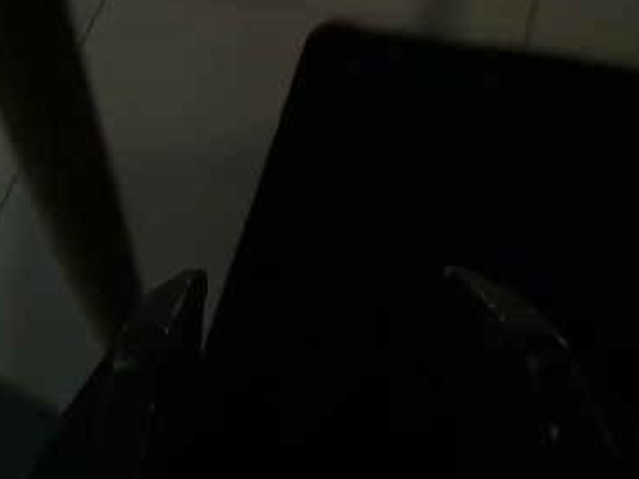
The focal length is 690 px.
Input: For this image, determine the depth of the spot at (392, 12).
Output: 84 centimeters
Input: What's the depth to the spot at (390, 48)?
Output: 82 centimeters
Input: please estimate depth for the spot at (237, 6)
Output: 86 centimeters
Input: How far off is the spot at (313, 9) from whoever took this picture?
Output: 85 centimeters
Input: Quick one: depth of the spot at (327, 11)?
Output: 84 centimeters
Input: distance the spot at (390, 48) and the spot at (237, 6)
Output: 20 centimeters
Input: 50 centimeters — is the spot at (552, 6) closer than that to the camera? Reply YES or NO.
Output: NO
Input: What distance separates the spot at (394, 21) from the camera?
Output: 84 centimeters
